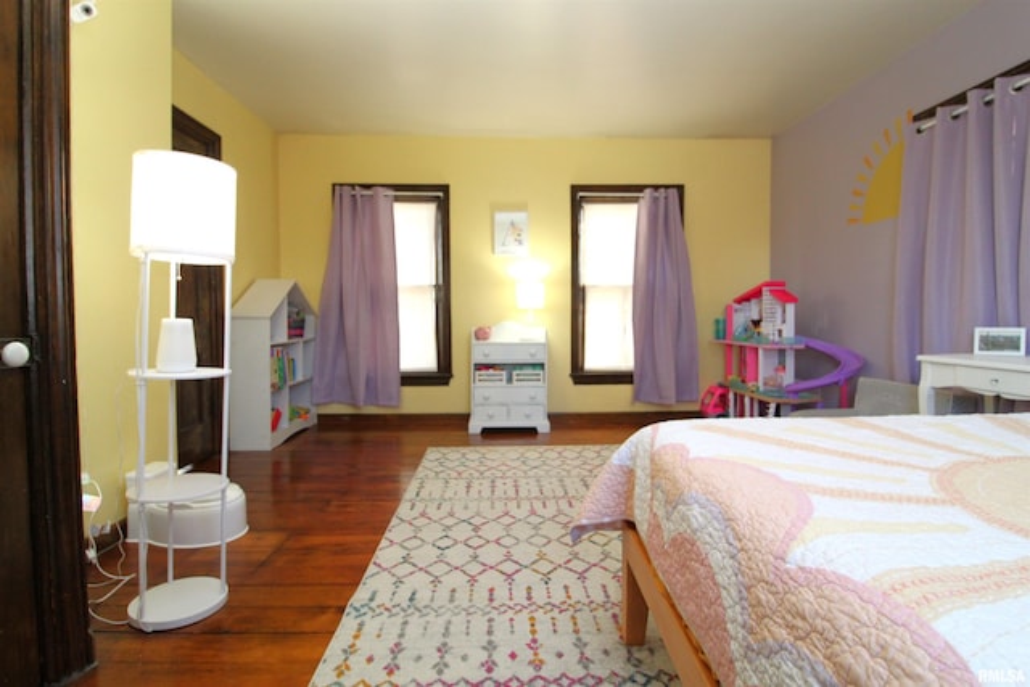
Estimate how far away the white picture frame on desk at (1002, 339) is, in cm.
201.2
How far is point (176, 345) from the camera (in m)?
1.369
